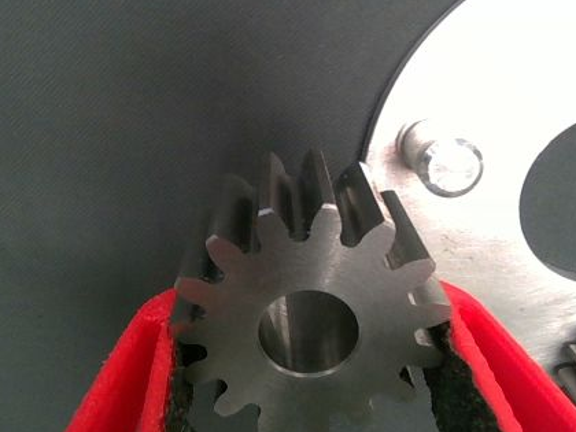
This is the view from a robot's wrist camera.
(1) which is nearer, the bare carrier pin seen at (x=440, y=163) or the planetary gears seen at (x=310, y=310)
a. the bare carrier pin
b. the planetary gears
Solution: b
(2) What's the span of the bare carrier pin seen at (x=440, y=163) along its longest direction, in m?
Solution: 0.023 m.
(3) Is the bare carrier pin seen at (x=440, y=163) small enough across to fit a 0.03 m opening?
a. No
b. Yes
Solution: b
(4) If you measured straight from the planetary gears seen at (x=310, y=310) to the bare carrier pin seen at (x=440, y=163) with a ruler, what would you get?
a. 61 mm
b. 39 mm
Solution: a
